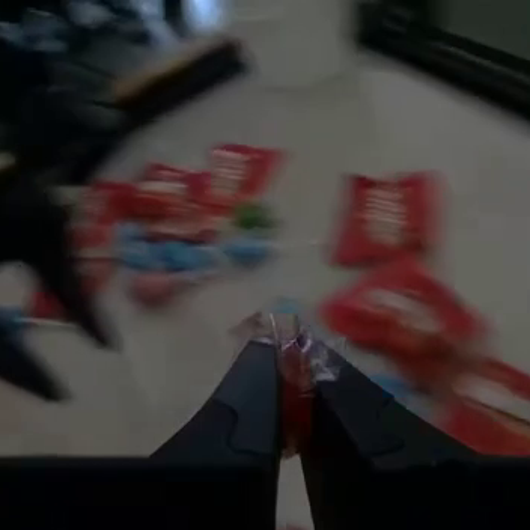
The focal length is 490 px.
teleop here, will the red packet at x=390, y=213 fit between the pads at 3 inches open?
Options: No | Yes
Yes
